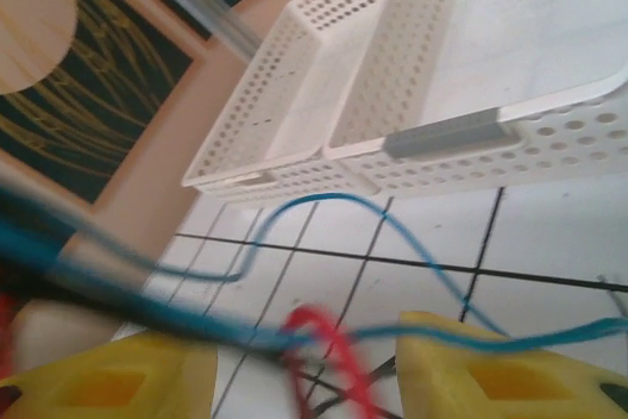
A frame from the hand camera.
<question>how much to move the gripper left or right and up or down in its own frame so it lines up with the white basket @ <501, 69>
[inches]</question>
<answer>Right by 6.6 inches, then down by 1.2 inches.</answer>
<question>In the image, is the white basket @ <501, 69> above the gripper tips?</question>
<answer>Yes.</answer>
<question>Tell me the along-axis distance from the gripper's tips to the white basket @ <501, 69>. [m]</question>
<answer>0.318 metres.</answer>
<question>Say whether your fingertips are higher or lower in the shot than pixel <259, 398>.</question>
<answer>Higher.</answer>
